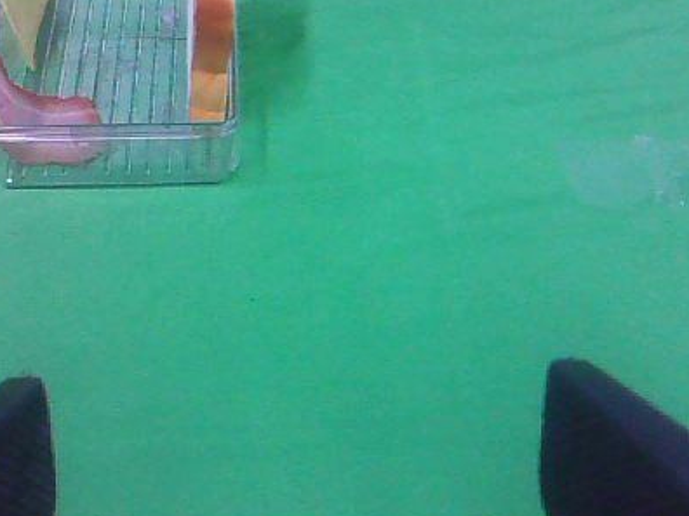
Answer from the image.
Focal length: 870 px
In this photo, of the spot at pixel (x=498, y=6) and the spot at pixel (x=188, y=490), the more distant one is the spot at pixel (x=498, y=6).
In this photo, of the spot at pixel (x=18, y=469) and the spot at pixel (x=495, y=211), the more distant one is the spot at pixel (x=495, y=211).
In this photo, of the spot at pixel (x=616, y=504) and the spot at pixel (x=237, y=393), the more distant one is the spot at pixel (x=237, y=393).
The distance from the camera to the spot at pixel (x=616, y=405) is 106 mm.
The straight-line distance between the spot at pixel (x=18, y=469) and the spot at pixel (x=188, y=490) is 262 mm.
